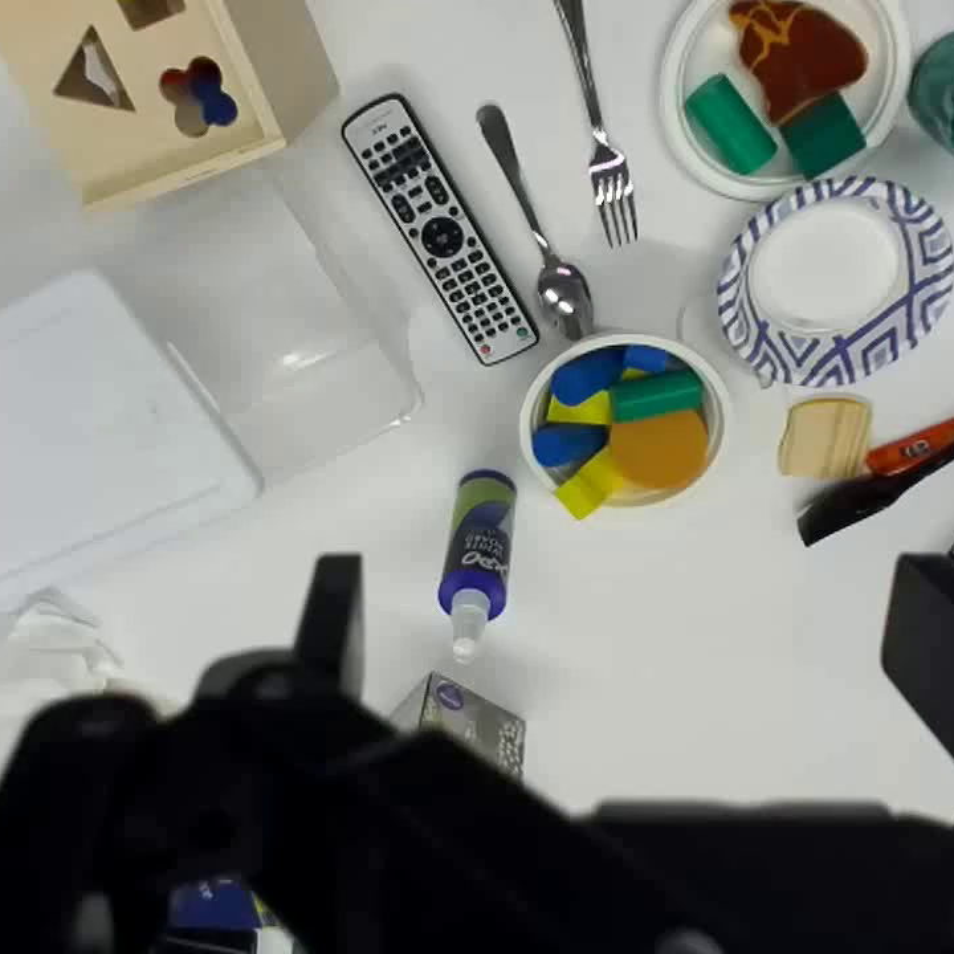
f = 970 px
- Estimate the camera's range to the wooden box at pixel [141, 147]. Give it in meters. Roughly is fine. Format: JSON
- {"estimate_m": 0.55}
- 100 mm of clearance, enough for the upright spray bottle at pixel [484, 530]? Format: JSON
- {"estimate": true}
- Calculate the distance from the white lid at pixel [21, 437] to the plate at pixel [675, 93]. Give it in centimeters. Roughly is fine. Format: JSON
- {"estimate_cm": 48}
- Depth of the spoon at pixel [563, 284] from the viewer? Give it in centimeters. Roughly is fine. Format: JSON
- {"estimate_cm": 71}
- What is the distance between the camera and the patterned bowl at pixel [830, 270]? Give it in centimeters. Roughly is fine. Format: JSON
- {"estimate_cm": 69}
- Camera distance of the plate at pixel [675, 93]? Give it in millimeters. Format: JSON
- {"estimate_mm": 624}
